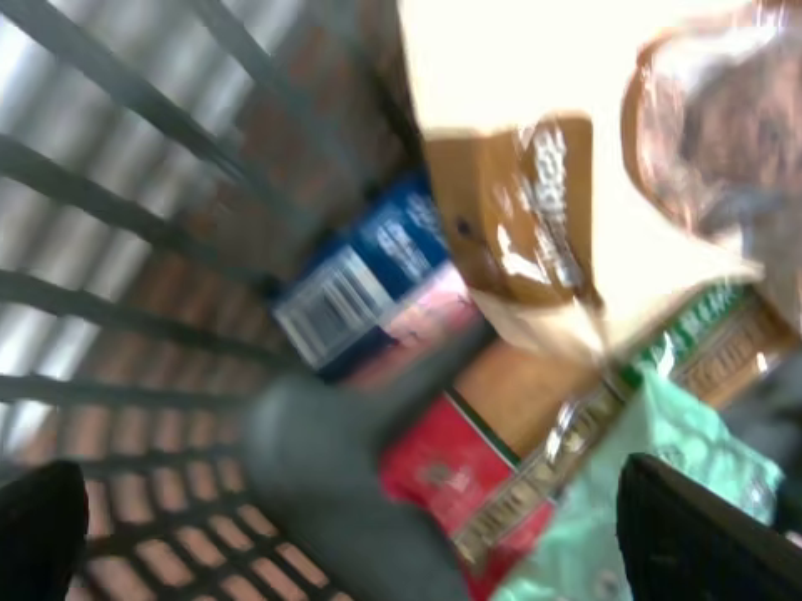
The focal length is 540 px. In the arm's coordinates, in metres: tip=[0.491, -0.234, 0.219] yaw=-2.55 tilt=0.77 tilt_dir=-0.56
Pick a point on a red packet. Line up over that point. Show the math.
Red packet: at (460, 459)
Where the gripper would land: (455, 456)
Offset right in the image ≈ 0.002 m
Offset up in the image ≈ -0.001 m
Image right, in the arm's axes = (cos(yaw), sin(yaw)) = (cos(-2.55), sin(-2.55)) = (-0.830, -0.558)
Image up, in the arm's axes = (-sin(yaw), cos(yaw)) = (0.558, -0.830)
Move = offset right × image right + offset up × image up = 0.002 × (-0.830, -0.558) + (-0.001) × (0.558, -0.830) = (-0.002, 0.000) m
Goal = tip + move = (0.491, -0.234) + (-0.002, 0.000) = (0.489, -0.234) m
Length of the move = √((-0.002)² + 0.000²) = 0.002 m
Lined up already (within 0.02 m)? 0.002 < 0.02, so yes
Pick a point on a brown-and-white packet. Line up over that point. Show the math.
Brown-and-white packet: at (543, 199)
Where the gripper would land: (455, 456)
Offset right in the image ≈ 0.043 m
Offset up in the image ≈ 0.088 m
Image right, in the arm's axes = (cos(yaw), sin(yaw)) = (cos(-2.55), sin(-2.55)) = (-0.830, -0.558)
Image up, in the arm's axes = (-sin(yaw), cos(yaw)) = (0.558, -0.830)
Move = offset right × image right + offset up × image up = 0.043 × (-0.830, -0.558) + 0.088 × (0.558, -0.830) = (0.013, -0.097) m
Goal = tip + move = (0.491, -0.234) + (0.013, -0.097) = (0.504, -0.331) m
Length of the move = √(0.013² + (-0.097)²) = 0.098 m
Lined up already (within 0.02 m)? 0.098 ≥ 0.02, so no
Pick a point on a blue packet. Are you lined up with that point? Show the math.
Blue packet: at (365, 274)
Where the gripper would land: (455, 456)
Offset right in the image ≈ -0.030 m
Offset up in the image ≈ 0.077 m
Image right, in the arm's axes = (cos(yaw), sin(yaw)) = (cos(-2.55), sin(-2.55)) = (-0.830, -0.558)
Image up, in the arm's axes = (-sin(yaw), cos(yaw)) = (0.558, -0.830)
Move = offset right × image right + offset up × image up = -0.030 × (-0.830, -0.558) + 0.077 × (0.558, -0.830) = (0.068, -0.047) m
Goal = tip + move = (0.491, -0.234) + (0.068, -0.047) = (0.559, -0.281) m
Length of the move = √(0.068² + (-0.047)²) = 0.083 m
Lined up (within 0.02 m)? 0.083 ≥ 0.02, so no
